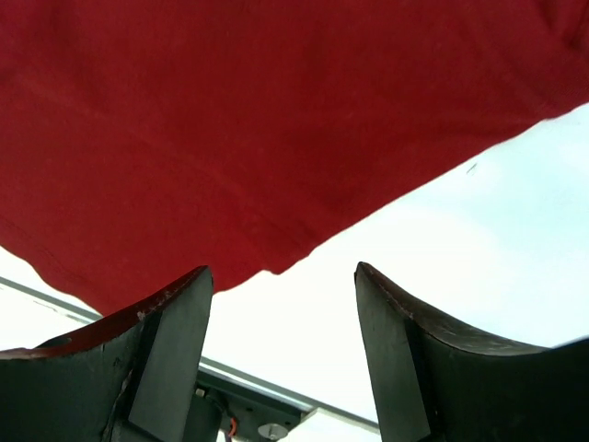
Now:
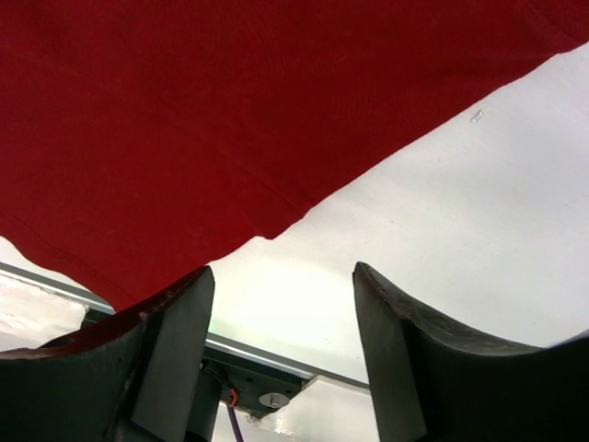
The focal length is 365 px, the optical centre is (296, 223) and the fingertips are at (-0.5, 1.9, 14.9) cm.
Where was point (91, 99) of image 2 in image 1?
[119, 142]
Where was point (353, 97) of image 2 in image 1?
[358, 149]
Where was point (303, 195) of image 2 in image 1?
[309, 234]
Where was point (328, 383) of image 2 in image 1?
[327, 416]
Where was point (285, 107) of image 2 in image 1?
[295, 155]
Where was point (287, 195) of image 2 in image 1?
[293, 234]
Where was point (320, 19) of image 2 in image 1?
[330, 81]
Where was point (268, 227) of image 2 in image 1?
[275, 262]
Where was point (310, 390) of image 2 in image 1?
[309, 423]
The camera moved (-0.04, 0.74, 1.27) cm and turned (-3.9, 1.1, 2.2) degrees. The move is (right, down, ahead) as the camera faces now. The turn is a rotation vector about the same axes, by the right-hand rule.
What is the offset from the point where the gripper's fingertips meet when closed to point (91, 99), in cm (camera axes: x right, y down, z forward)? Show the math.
Same point in image 1: (119, 142)
Lens distortion: small
With the camera's turn undone = (119, 142) rotated by (3.9, -1.1, -2.2) degrees = (104, 122)
Disparity in y = 122 - 99 = 23 px
Pixels from centre = 122 - 223 = -101 px
Depth = (focal length · move down - pixels from centre · move ahead) / disparity = (365 · 0.74 - (-101) · 1.27) / 23 = (270.1 - (-128.27)) / 23 = 398.37 / 23 = 17.3 cm
Right of the camera = (x - centre x) · depth / focal length = (91 - 296) · 17.3 / 365 = -9.7 cm
Down from the camera = (y - centre y) · depth / focal length = (99 - 223) · 17.3 / 365 = -5.9 cm
Offset = (right, down, depth) - fingertips = (-9.7, -5.9, 17.3) - (-0.5, 1.9, 14.9) = (-9.2, -7.8, 2.4) cm
Would the fingertips close on that exact spot? no
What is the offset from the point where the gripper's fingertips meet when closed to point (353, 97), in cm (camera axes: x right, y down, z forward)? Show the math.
Same point in image 1: (358, 149)
Lens distortion: small
With the camera's turn undone = (358, 149) rotated by (3.9, -1.1, -2.2) degrees = (348, 121)
Disparity in y = 121 - 97 = 24 px
Pixels from centre = 121 - 223 = -102 px
Depth = (focal length · move down - pixels from centre · move ahead) / disparity = (365 · 0.74 - (-102) · 1.27) / 24 = (270.1 - (-129.54)) / 24 = 399.64 / 24 = 16.7 cm
Right of the camera = (x - centre x) · depth / focal length = (353 - 296) · 16.7 / 365 = 2.6 cm
Down from the camera = (y - centre y) · depth / focal length = (97 - 223) · 16.7 / 365 = -5.8 cm
Offset = (right, down, depth) - fingertips = (2.6, -5.8, 16.7) - (-0.5, 1.9, 14.9) = (3.1, -7.7, 1.8) cm
Would the fingertips close on that exact spot? no
